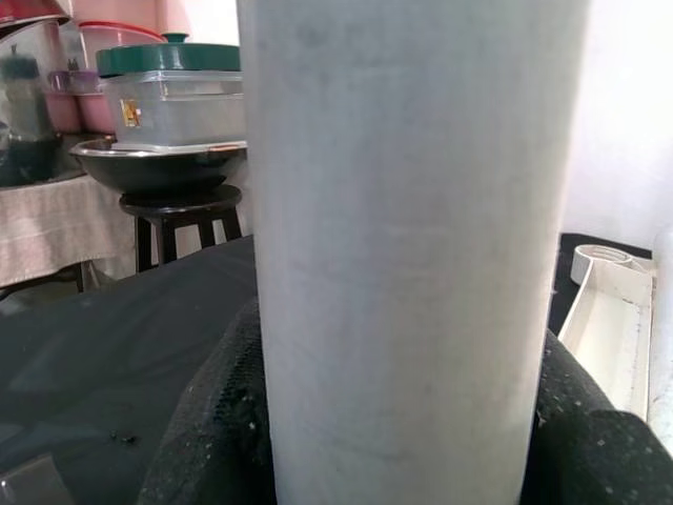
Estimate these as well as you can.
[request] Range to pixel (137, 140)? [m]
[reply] That's 0.777 meters.
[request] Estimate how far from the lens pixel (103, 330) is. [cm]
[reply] Around 38.1 centimeters.
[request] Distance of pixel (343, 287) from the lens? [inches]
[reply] Looks like 2.1 inches.
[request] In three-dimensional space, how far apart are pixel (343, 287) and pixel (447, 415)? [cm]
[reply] The distance is about 2.1 centimeters.
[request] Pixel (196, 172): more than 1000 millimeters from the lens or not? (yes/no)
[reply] No.
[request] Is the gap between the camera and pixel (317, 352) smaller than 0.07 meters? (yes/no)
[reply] Yes.
